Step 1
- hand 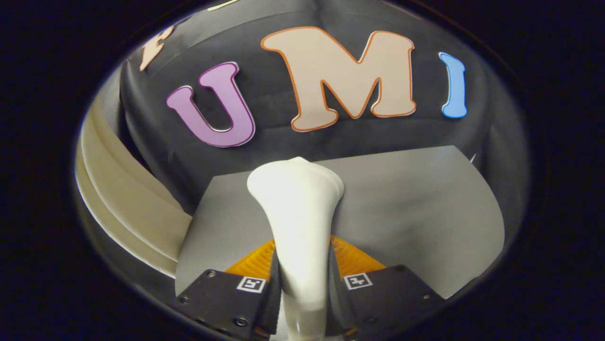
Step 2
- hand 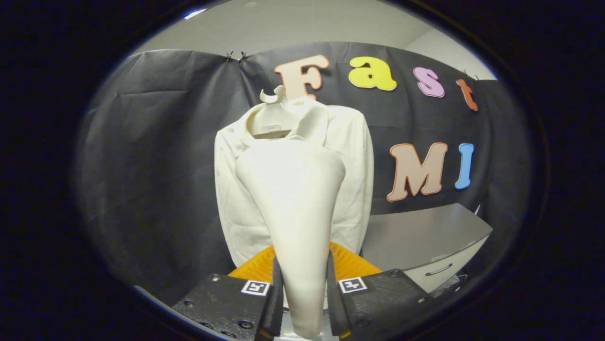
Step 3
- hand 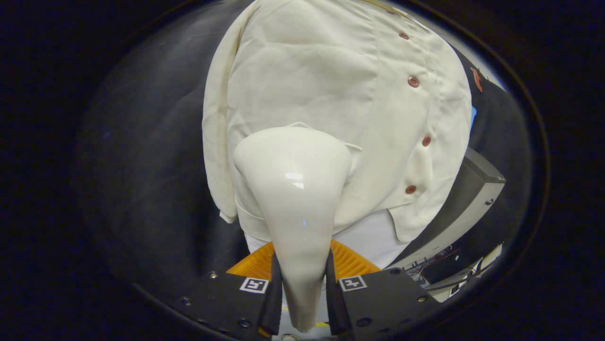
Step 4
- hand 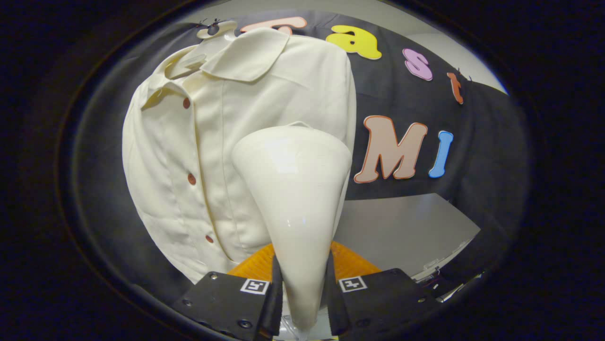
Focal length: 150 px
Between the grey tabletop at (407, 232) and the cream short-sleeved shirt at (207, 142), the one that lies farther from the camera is the grey tabletop.
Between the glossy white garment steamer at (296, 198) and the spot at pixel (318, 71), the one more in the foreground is the glossy white garment steamer at (296, 198).
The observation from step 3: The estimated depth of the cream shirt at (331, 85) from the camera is 11 cm.
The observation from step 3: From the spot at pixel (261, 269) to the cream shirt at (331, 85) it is 17 cm.
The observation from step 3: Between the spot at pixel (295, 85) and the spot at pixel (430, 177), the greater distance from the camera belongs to the spot at pixel (430, 177).
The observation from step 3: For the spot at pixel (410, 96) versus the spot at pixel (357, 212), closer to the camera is the spot at pixel (410, 96).
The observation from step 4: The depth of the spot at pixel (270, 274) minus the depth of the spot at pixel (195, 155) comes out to -5 cm.
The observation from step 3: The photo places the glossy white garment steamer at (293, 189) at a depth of 10 cm.
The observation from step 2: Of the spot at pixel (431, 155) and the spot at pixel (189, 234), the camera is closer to the spot at pixel (189, 234).
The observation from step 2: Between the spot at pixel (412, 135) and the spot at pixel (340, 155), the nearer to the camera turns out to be the spot at pixel (340, 155).
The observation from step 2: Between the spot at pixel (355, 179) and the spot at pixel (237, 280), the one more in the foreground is the spot at pixel (237, 280).
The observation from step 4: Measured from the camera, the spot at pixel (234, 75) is 11 cm away.
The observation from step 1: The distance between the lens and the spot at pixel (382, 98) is 28 cm.
